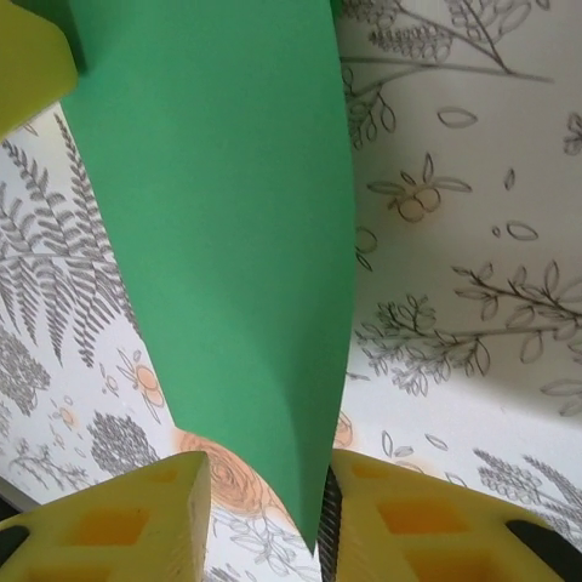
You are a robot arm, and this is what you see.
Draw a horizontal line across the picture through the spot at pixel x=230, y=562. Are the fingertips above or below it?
above
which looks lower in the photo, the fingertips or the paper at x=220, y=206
the fingertips
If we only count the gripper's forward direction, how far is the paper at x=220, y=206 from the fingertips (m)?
approx. 0.048 m
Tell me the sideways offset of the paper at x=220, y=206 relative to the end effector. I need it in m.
0.010 m left
